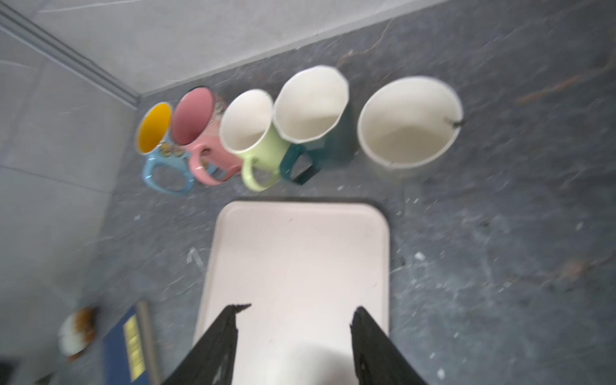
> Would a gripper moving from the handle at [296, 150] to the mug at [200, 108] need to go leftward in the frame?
yes
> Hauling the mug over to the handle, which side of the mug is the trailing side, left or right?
left
